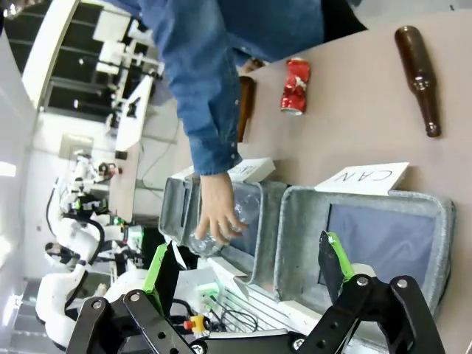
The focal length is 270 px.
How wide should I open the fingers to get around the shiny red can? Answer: 5.0 cm.
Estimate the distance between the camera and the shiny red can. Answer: 56.8 cm.
